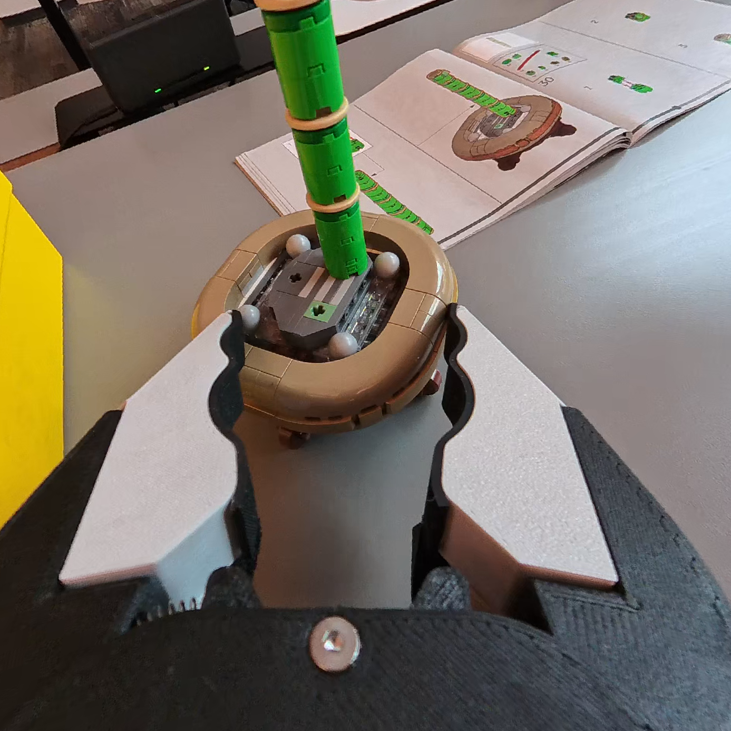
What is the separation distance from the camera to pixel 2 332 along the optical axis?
0.573ft

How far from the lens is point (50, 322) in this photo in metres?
0.221

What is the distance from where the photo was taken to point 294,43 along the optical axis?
0.305 ft

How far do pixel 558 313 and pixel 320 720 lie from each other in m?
0.192

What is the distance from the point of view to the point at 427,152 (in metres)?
0.279

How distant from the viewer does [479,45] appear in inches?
13.21

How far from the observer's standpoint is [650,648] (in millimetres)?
56

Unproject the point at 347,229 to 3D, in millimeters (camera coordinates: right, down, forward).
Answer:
(-6, -45, 139)

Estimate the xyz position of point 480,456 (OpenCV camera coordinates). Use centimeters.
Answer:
(2.1, 1.7, 8.1)

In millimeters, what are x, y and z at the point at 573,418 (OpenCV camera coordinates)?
(42, 11, 90)

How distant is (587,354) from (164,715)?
0.189m

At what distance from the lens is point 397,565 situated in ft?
0.503

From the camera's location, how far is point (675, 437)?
166mm

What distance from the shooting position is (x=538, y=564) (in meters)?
0.064

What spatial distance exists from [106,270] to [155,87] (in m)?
0.226
